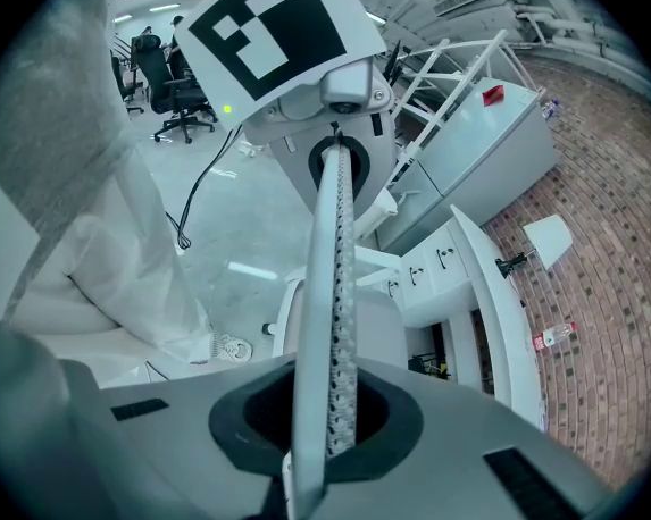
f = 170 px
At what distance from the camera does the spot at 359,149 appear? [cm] 11.4 centimetres
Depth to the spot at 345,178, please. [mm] 113 millimetres
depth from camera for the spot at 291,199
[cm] 131.7 centimetres
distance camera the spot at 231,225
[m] 0.990 metres
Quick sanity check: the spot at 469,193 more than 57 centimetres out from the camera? yes
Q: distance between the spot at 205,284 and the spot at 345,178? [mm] 925 millimetres
